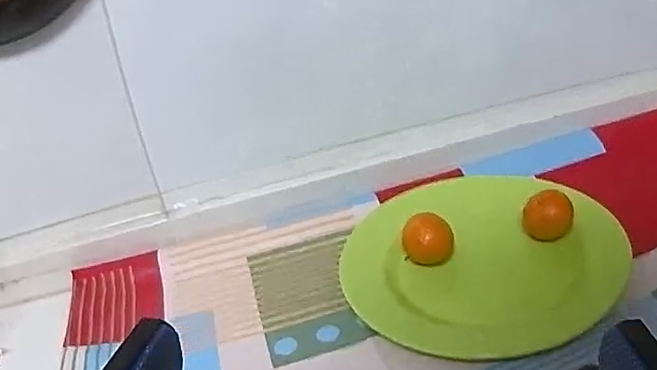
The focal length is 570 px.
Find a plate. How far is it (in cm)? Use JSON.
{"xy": [507, 295], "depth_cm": 39.8}
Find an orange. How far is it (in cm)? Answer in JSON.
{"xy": [548, 211], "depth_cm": 43.2}
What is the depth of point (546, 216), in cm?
43.1
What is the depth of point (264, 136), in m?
0.492
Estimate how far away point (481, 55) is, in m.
0.528
